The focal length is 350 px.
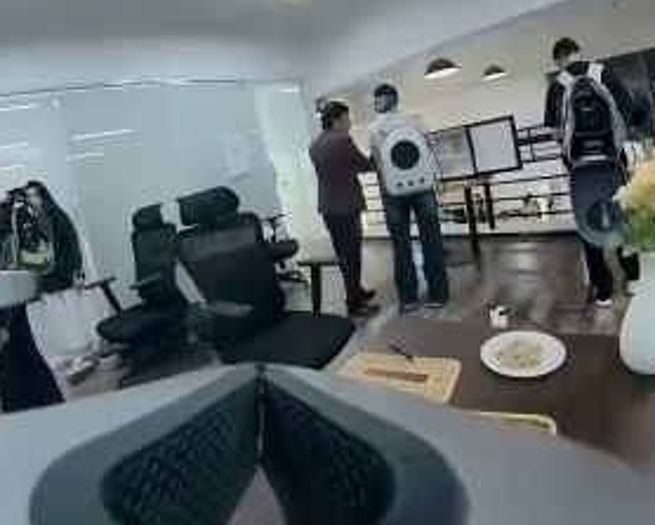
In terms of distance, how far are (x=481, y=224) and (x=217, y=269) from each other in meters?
3.23

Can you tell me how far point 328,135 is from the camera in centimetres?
252.1

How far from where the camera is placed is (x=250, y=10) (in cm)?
371.8

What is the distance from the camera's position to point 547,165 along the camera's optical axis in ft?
12.59

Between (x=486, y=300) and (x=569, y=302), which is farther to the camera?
(x=486, y=300)

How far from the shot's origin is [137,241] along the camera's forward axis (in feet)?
7.93

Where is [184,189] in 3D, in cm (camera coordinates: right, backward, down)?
(-142.5, -333.4, -71.3)

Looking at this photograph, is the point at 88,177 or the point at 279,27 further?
the point at 279,27

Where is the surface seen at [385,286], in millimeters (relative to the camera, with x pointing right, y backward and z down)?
(520, -3279, 216)

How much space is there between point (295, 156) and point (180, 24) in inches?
84.15

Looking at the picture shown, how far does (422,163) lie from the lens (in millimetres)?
2188

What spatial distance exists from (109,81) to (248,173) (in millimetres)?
1800

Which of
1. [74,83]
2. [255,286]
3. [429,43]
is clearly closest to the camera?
[255,286]

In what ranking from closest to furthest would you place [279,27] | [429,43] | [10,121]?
[10,121], [429,43], [279,27]

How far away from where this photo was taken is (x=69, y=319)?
8.063 ft

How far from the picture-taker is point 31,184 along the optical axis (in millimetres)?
2098

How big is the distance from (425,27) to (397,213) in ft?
7.54

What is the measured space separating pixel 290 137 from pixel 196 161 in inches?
55.93

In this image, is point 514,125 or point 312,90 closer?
point 514,125

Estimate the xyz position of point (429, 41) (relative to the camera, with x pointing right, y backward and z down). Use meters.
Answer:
(1.157, -3.301, -2.263)

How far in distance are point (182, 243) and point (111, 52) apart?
2568mm

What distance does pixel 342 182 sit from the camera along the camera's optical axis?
2.54m

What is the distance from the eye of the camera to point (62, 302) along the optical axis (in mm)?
2422
